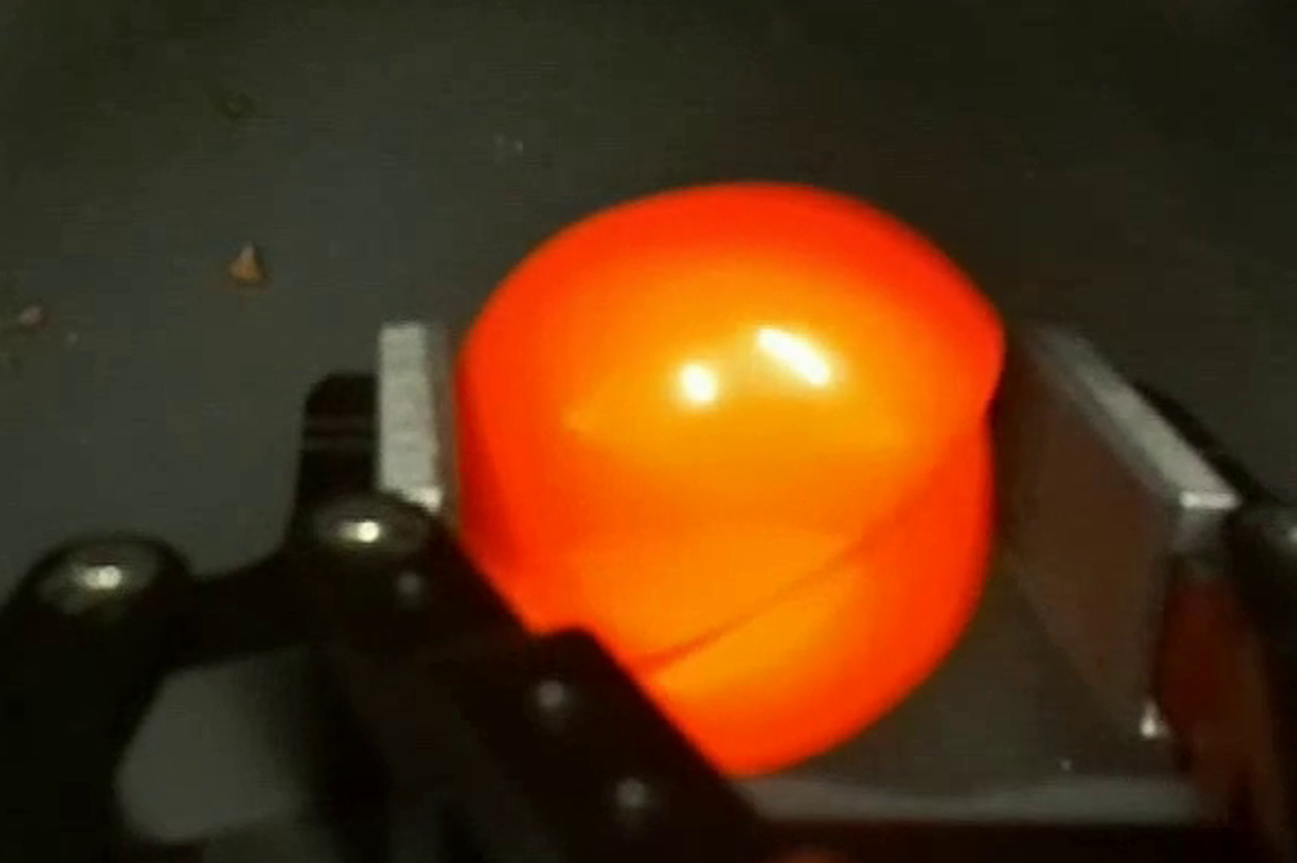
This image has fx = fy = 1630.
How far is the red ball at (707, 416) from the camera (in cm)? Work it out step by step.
Physical size ~ 5.6 cm
Edges: (515, 271), (968, 613)
Size in the image = sqrt((968 - 515)**2 + (613 - 271)**2) = 568 px
Distance = focal length * physical size / size in the image = 1630 * 5.6 / 568 = 16.1 cm
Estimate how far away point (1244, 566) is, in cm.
12.2
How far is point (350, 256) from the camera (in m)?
0.198
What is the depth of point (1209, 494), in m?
0.132
